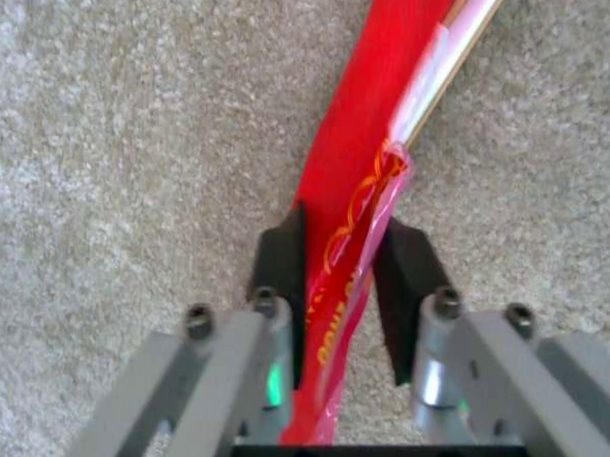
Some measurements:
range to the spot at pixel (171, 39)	5.6in
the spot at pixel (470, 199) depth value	5.3in
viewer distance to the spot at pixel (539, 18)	4.5in
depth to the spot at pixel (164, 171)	6.3in
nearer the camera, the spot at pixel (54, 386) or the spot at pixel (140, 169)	The spot at pixel (140, 169)
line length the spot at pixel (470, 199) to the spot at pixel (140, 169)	5.9in
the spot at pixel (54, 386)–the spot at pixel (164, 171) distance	5.9in
